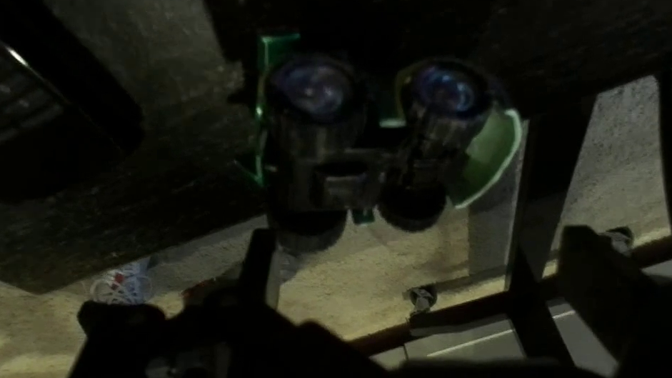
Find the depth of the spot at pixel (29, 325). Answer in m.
About 1.097 m from the camera.
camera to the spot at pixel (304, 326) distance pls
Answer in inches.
3.9 in, roughly.
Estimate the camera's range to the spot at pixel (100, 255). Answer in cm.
That's 24.0 cm.
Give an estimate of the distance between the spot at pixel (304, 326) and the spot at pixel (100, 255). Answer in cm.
The distance is about 17.5 cm.
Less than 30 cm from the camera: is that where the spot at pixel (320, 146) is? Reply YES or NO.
YES
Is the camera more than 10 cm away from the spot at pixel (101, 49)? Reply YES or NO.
YES
